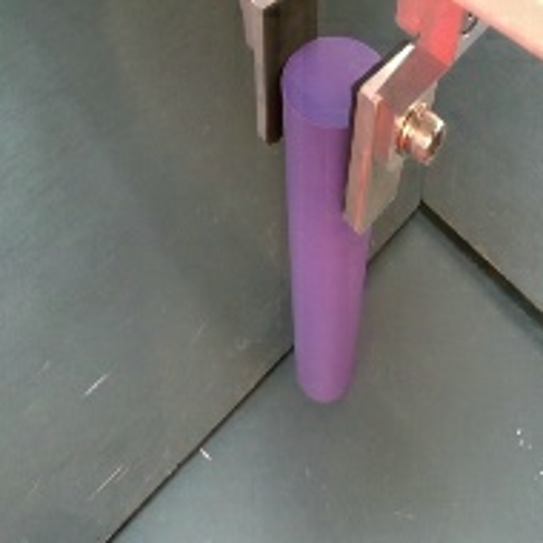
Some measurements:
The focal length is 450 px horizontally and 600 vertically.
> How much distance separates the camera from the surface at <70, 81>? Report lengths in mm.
196 millimetres.
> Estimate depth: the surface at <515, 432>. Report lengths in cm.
23.2 centimetres.
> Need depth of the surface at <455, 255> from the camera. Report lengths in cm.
28.3 centimetres.
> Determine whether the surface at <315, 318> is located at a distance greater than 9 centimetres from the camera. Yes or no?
Yes.
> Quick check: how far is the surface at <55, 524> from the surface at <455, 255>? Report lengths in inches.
9.7 inches.
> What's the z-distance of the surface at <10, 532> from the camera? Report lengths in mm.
198 millimetres.
